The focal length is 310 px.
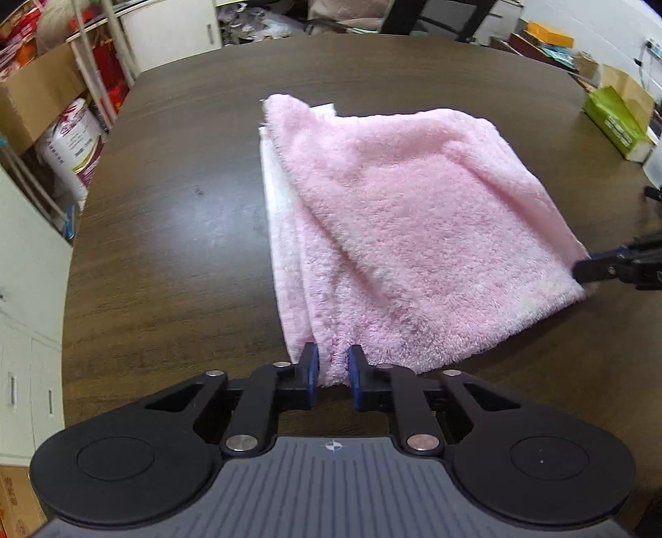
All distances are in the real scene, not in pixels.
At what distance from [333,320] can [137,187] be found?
204 millimetres

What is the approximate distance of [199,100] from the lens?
279 millimetres

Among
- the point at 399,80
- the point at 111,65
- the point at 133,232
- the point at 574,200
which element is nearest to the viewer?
the point at 133,232

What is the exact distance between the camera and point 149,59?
96.7 centimetres

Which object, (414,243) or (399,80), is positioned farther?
(399,80)

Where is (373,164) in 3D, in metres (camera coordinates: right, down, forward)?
(0.026, -0.075, 0.189)

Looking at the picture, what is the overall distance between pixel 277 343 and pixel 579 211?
0.965 feet

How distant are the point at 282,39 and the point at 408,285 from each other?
1.503 ft

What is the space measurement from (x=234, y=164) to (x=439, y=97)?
243 mm

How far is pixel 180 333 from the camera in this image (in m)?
0.162

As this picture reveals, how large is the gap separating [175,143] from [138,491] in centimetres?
28.5

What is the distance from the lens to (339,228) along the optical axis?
0.162 m

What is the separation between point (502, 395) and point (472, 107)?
0.335 metres

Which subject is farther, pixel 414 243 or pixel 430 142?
pixel 430 142

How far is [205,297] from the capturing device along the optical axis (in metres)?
0.173

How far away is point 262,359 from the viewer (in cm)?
15.8

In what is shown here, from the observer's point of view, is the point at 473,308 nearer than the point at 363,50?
Yes

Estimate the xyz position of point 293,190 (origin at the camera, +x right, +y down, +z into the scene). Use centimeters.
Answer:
(-2.3, -5.3, 17.6)

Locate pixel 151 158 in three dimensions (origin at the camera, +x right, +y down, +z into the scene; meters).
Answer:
(-0.167, -0.111, 0.232)

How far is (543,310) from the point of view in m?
0.162

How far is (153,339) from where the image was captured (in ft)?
0.520

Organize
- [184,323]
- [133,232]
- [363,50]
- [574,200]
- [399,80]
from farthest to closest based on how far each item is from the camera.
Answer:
[363,50] → [399,80] → [574,200] → [133,232] → [184,323]

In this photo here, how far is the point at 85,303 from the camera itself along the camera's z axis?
166mm
